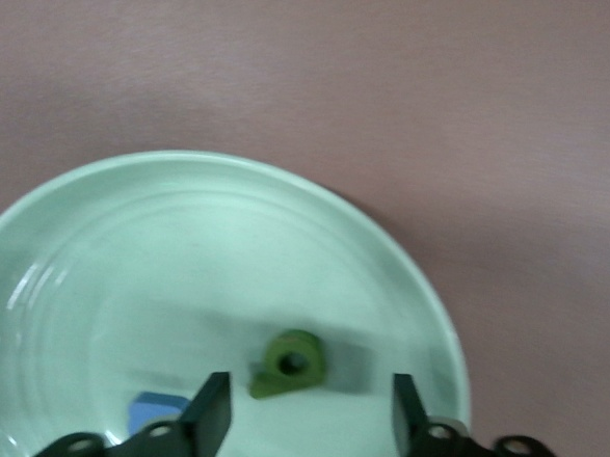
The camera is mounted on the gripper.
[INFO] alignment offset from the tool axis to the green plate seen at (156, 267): Left: 6.2 cm; up: 5.7 cm
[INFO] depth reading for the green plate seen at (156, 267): 16.3 cm
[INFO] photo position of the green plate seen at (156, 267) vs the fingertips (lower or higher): Higher
